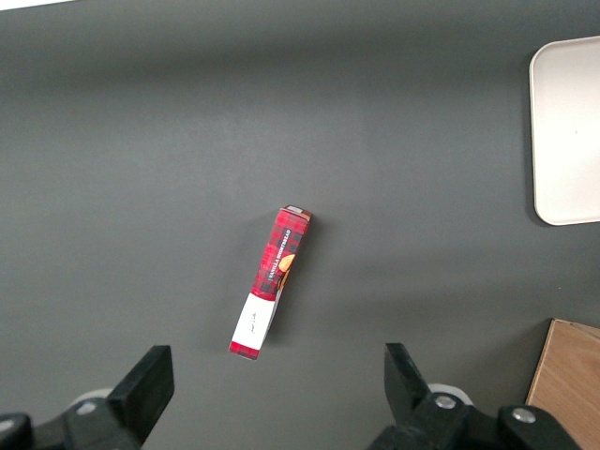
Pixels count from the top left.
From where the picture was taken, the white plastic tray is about 0.532 m away.
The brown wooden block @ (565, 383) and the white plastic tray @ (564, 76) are 0.448 m apart.
